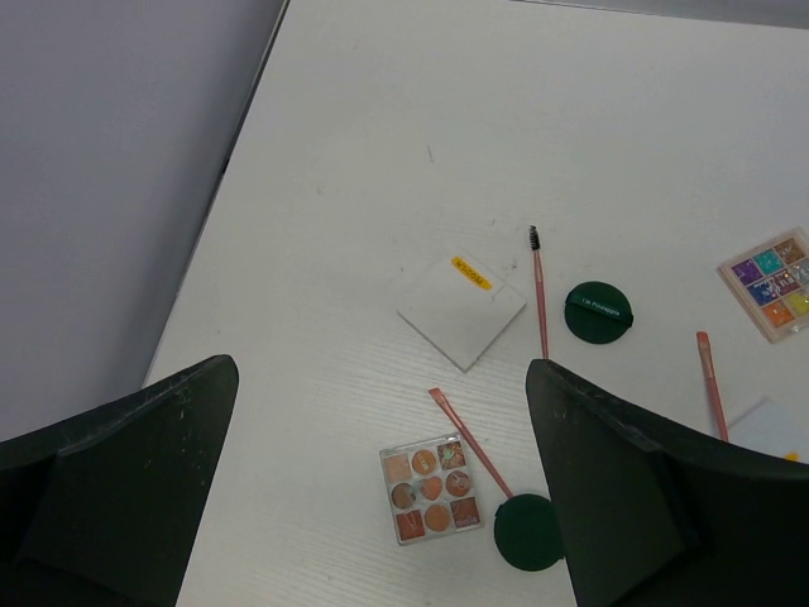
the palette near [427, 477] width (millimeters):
64
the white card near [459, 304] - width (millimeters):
77
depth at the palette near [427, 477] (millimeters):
373
